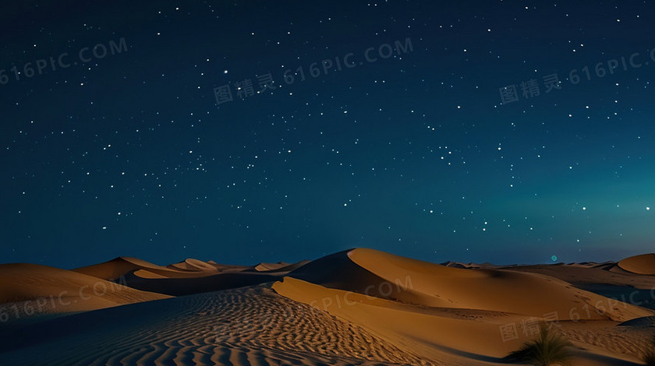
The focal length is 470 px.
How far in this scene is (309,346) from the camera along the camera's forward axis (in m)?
7.96

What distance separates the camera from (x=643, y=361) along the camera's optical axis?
11151 millimetres

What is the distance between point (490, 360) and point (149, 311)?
8809 mm

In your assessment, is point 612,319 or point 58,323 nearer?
point 58,323

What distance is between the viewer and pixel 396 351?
31.8 ft

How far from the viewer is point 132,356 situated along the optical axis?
5.53 meters

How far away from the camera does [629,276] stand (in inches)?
2034

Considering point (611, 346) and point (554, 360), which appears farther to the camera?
point (611, 346)

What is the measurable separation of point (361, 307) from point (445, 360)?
6.50m

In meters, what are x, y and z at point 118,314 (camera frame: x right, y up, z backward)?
(-5.73, -3.65, -12.74)

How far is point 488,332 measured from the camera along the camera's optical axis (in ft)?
51.8

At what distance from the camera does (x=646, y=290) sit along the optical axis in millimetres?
38457

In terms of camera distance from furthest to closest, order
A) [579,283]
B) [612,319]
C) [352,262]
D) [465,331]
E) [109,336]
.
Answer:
[579,283] > [352,262] > [612,319] > [465,331] > [109,336]

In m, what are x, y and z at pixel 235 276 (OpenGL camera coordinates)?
(-7.73, -7.99, -39.32)

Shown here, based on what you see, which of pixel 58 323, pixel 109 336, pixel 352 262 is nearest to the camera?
pixel 109 336

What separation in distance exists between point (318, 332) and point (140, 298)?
1717cm

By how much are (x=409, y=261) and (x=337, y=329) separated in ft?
93.5

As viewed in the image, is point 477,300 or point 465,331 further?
point 477,300

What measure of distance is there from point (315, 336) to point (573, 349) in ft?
23.6

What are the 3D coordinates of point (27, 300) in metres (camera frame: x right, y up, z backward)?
(-13.87, -5.47, -21.46)

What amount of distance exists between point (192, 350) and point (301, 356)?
1.36m

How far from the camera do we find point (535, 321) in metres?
17.6

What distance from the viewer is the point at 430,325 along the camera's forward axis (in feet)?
52.4
